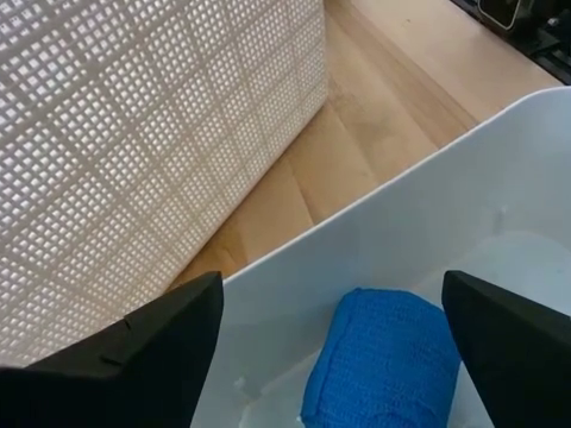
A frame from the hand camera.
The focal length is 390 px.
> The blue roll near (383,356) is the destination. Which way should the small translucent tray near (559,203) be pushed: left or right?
left
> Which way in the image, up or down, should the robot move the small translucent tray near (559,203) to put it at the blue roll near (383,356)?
down
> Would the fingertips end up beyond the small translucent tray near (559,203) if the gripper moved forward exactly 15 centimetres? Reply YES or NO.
YES
